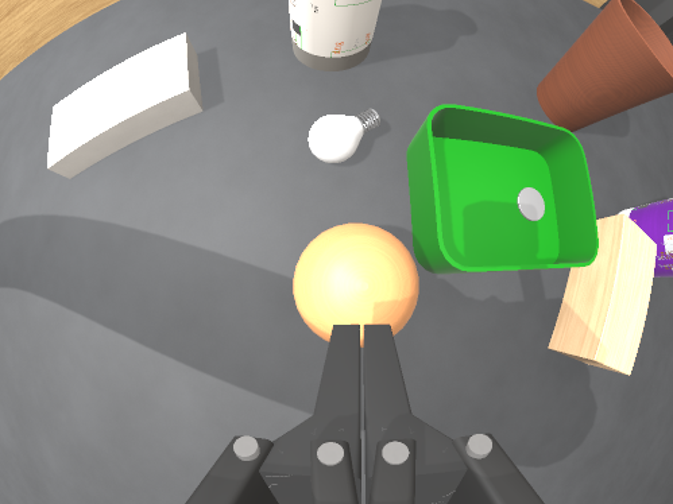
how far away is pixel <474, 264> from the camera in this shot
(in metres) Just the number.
0.169

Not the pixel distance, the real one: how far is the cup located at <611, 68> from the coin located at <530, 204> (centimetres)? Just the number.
11.0

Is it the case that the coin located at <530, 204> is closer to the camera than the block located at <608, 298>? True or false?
False.

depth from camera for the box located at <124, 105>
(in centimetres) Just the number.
14.5

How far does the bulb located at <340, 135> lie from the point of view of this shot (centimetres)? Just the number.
14.9

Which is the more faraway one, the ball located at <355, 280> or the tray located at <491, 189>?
tray

